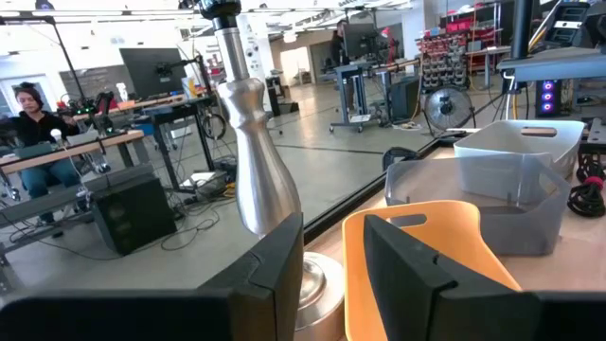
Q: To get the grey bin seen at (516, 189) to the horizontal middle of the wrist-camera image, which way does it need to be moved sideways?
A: left
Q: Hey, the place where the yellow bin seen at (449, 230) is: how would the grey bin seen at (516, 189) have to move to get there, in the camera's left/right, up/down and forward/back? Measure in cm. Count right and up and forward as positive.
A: [-15.6, -3.6, -12.2]
